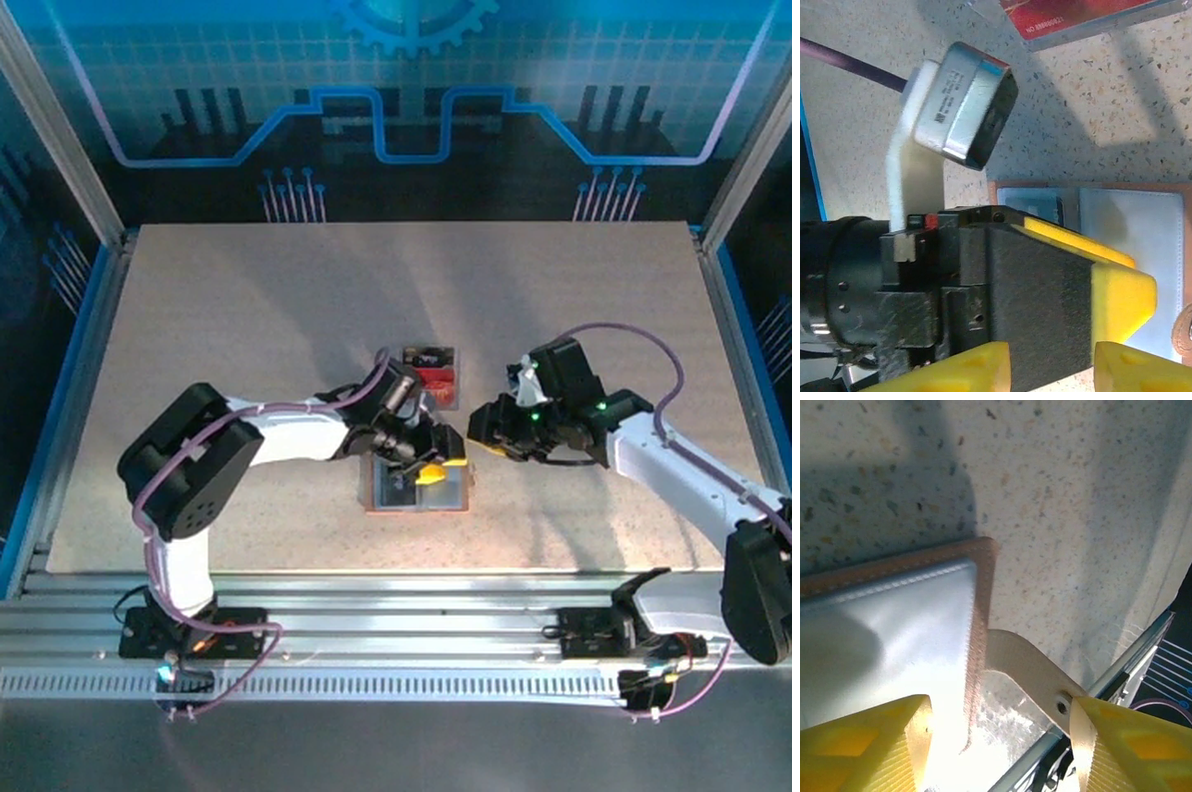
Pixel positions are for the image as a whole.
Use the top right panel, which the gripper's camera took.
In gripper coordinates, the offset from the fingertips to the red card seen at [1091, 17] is 21 mm to the right, 86 mm up and 140 mm forward.
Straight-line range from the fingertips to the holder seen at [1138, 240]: 107 mm.
